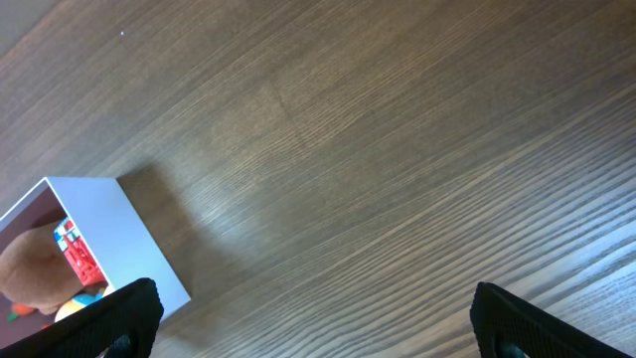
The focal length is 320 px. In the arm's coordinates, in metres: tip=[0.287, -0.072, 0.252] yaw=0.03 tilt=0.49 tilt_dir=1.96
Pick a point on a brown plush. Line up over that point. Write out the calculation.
Brown plush: pixel (41, 283)
Going straight down, the gripper lands at: (361, 217)
Gap right in the image ~ -0.352 m
Gap up in the image ~ -0.075 m
Image right, in the arm's axes = (cos(yaw), sin(yaw)) = (cos(0.03), sin(0.03)) = (1.000, 0.030)
Image up, in the arm's axes = (-sin(yaw), cos(yaw)) = (-0.030, 1.000)
Move = gap right * image right + gap up * image up = -0.352 * (1.000, 0.030) + (-0.075) * (-0.030, 1.000) = (-0.350, -0.086) m
Goal = tip + move = (0.287, -0.072) + (-0.350, -0.086) = (-0.063, -0.158) m
Length of the move = sqrt((-0.350)**2 + (-0.086)**2) = 0.360 m
Lined up before moving (within 0.02 m)? 0.360 >= 0.02, so no
